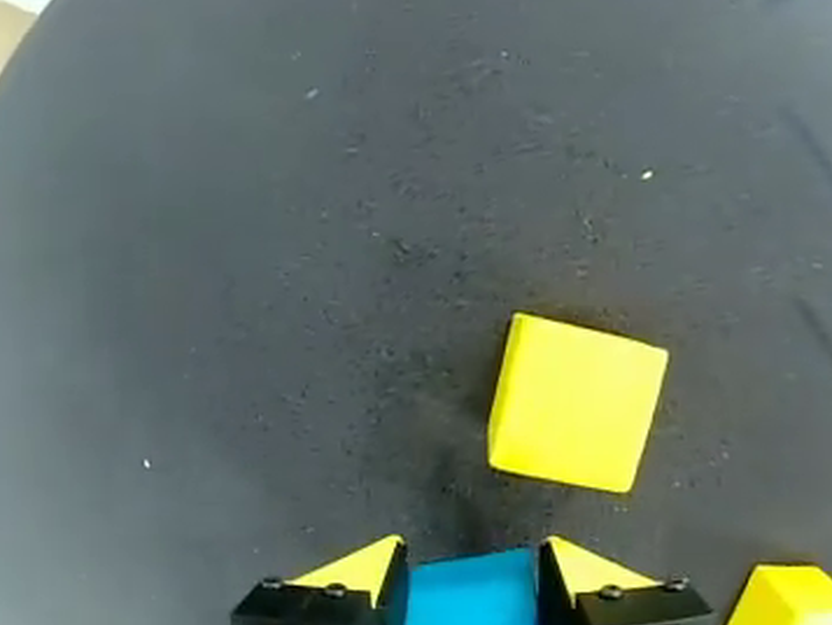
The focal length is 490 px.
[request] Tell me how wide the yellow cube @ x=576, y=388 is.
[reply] Around 3.1 centimetres
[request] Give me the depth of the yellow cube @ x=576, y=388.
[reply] Around 9.2 centimetres
